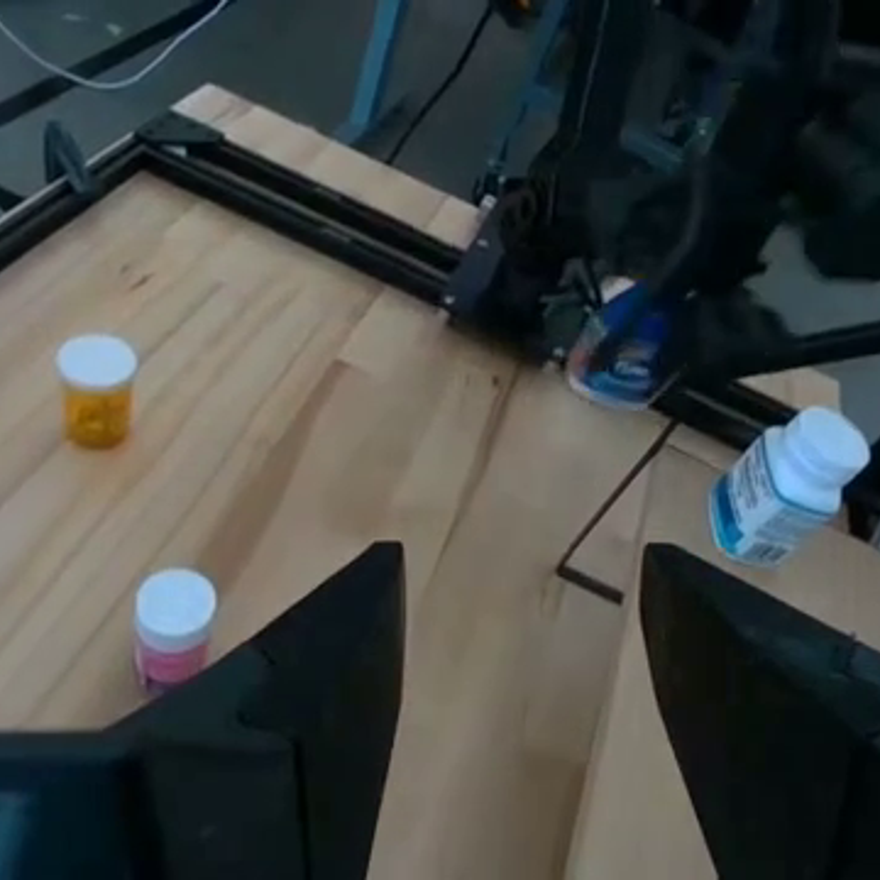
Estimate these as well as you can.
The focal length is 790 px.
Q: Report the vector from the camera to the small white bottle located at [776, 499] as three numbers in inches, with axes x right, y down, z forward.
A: (6.3, 1.0, 15.6)
